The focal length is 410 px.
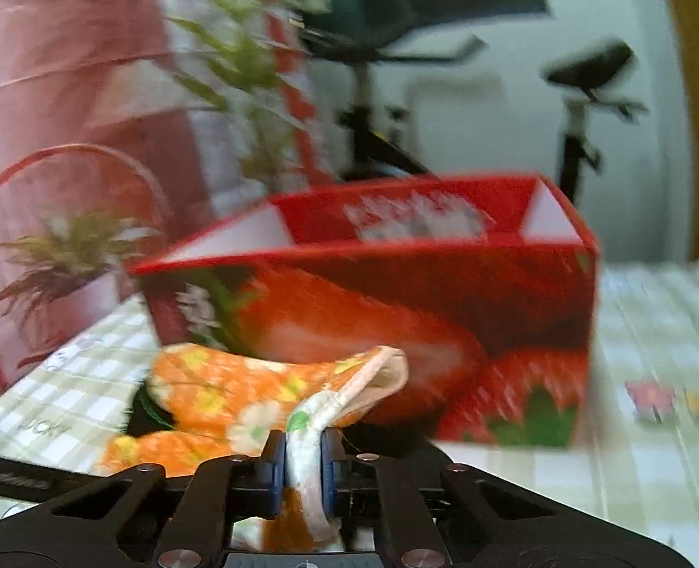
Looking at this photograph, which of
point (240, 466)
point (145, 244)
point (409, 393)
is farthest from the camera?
point (145, 244)

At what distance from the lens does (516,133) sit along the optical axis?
3.798 ft

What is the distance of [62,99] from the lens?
1.780 feet

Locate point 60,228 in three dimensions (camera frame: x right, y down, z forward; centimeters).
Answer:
(-48.1, -11.2, 57.1)

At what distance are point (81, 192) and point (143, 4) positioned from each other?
17.05 inches

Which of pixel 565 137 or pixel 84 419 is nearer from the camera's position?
pixel 84 419

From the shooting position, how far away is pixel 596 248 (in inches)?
6.70

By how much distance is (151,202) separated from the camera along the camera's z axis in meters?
0.719

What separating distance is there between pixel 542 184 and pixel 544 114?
92.9 centimetres

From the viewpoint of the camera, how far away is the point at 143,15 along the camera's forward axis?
25.11 inches

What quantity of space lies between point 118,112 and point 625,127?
1270 mm

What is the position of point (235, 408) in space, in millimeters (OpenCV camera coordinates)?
(-59, 64, 202)

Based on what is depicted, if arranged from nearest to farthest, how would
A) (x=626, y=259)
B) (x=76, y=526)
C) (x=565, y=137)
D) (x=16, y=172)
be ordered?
(x=76, y=526) → (x=16, y=172) → (x=565, y=137) → (x=626, y=259)

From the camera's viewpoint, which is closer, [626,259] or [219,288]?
[219,288]

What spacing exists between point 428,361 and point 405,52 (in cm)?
132.6

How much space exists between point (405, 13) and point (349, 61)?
0.492 metres

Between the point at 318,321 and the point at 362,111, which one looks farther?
the point at 362,111

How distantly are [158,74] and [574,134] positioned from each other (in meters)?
0.907

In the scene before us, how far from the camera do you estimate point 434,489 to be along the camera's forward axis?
0.079 m

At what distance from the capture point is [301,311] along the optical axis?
24.3 cm

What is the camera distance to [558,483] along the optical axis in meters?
0.193

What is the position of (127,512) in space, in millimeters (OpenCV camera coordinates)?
(-40, 41, 59)

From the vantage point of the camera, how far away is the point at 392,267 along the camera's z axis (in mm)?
212
